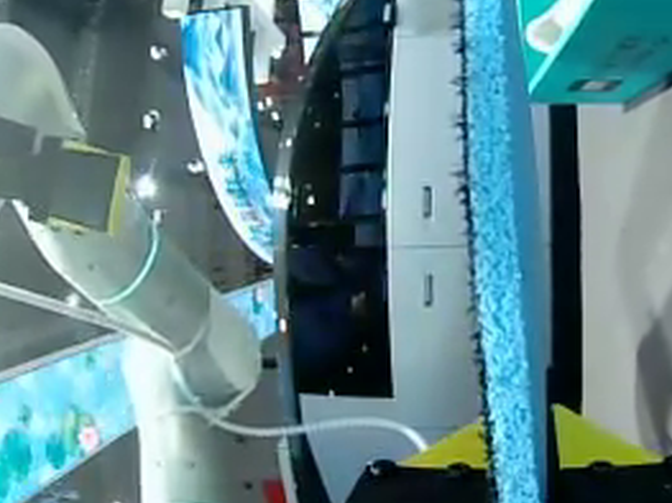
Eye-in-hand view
(1) please estimate depth for the spot at pixel [645, 215]
(in feet) Just the number.
Solution: 1.9
(2) distance from camera to the spot at pixel [300, 420]? (in feet) Just the number.
Solution: 9.4
(3) Has the spot at pixel [323, 294] got more than 17 ft of space between it and the camera?
Solution: nope
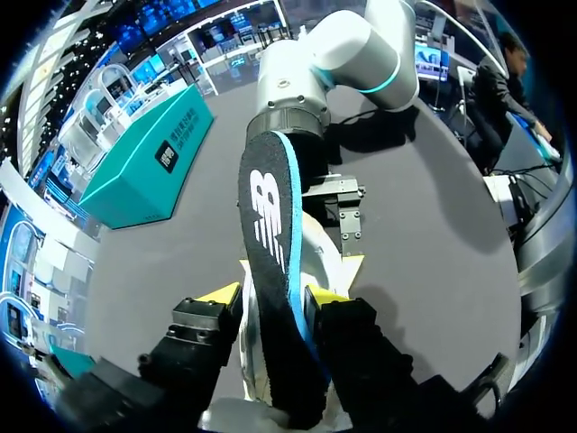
(4) please estimate depth for the spot at pixel [236, 241]
(in feet) Just the number.
Solution: 0.9
(5) distance from camera to the spot at pixel [152, 195]? (in feet) Just the number.
Solution: 0.9
(6) Has the spot at pixel [245, 97] got more than 2.4 ft of space between it and the camera?
Solution: nope
